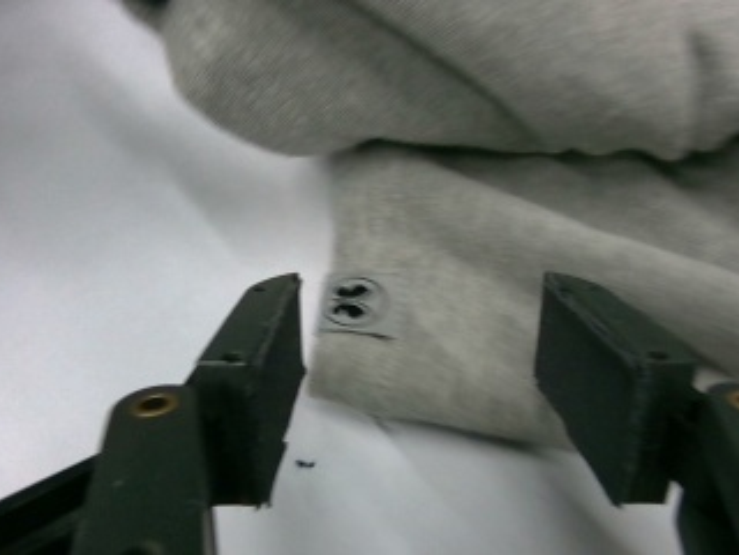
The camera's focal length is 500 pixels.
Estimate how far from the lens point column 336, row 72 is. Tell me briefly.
Somewhere near 12.8 centimetres.
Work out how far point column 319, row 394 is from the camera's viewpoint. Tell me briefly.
Its depth is about 11.0 centimetres.
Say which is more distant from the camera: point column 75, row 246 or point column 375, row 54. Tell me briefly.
Point column 75, row 246 is the more distant one.
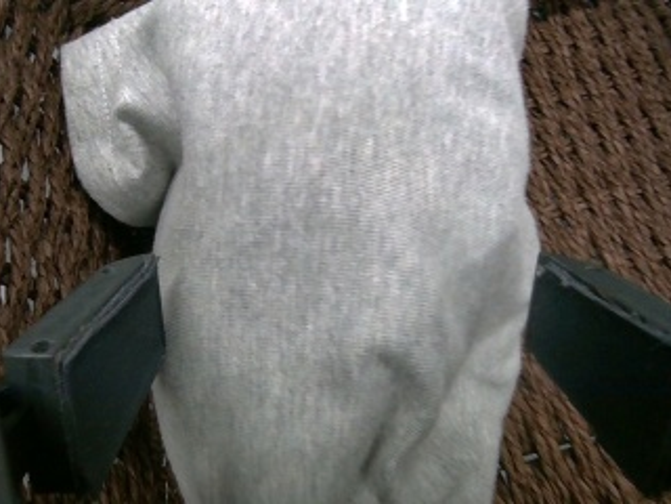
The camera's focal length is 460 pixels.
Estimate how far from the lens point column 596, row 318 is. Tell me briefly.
Somewhere near 7.8 centimetres.
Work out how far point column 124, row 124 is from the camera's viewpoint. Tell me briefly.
Its depth is about 13.6 centimetres.
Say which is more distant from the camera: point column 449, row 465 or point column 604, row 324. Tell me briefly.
Point column 449, row 465 is the more distant one.
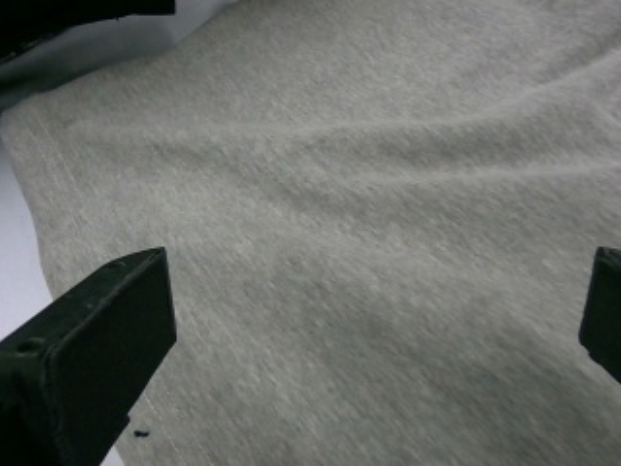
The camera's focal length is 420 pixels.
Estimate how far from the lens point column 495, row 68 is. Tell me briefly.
Somewhere near 19.3 centimetres.
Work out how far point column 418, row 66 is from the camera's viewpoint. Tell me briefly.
Its depth is about 20.3 centimetres.
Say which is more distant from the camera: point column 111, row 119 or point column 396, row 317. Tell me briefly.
Point column 111, row 119 is the more distant one.
